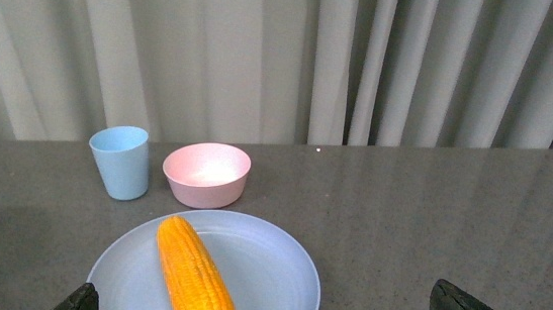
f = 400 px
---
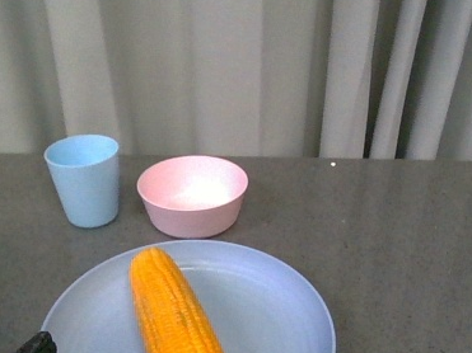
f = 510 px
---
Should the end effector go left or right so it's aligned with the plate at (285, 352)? right
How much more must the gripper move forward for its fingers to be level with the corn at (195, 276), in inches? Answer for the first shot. roughly 8.2 inches
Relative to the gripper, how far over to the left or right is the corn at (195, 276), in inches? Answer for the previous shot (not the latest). left by 1.6 inches
